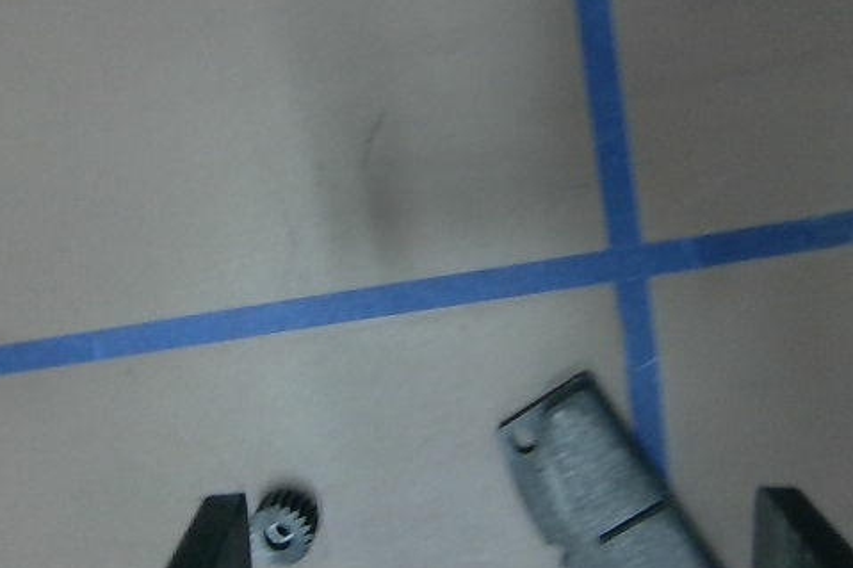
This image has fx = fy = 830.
What's the vertical misalignment between the gripper heading and the gear, seen in the wrist cam (inches)?

Down by 2.2 in.

left or right of the gripper, the gear?

Left.

Going 9 in along the direction the fingers point: short of the gear still? True or false?

False.

